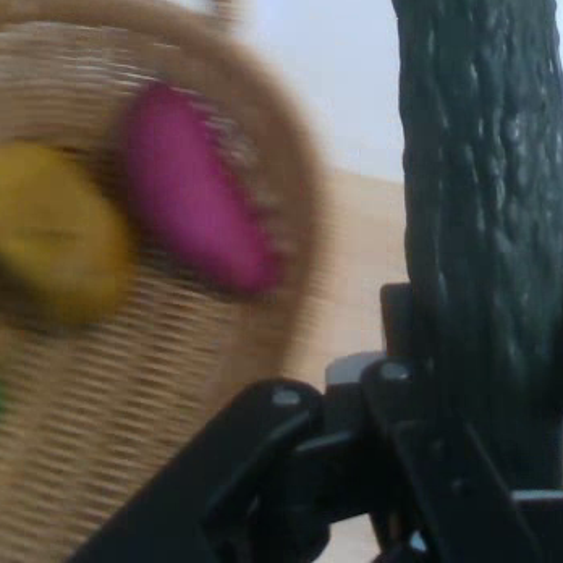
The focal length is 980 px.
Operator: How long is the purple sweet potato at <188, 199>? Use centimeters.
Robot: 10.0
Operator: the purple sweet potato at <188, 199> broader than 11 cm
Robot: no
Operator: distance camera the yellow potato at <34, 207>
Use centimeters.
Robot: 40.5
